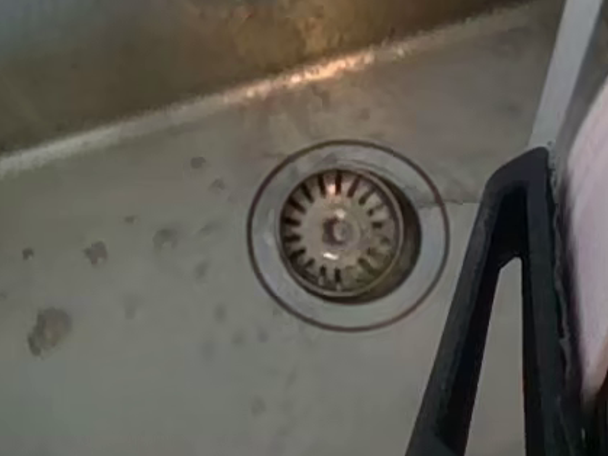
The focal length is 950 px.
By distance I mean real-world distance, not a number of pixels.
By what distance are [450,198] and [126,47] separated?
8.15 inches

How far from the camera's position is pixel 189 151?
1.965 ft

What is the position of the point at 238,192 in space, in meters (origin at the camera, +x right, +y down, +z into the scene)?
(-0.037, -0.022, 0.588)

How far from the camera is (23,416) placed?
1.787 feet

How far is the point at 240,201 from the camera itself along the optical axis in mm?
586

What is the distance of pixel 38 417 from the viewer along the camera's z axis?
0.544 metres

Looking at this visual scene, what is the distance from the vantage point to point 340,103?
1.991 ft

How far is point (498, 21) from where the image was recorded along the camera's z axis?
0.623 m

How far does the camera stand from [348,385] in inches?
21.36

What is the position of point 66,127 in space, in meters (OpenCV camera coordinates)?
(-0.137, -0.060, 0.587)

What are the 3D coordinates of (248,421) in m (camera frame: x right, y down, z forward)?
(-0.028, 0.108, 0.538)

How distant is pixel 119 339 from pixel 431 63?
0.259 meters

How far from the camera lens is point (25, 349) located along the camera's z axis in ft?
1.832

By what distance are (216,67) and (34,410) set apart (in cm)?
22.0

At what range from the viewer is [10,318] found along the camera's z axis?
56.6 cm

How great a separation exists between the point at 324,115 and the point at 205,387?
18.4 cm

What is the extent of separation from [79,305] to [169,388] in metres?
0.072
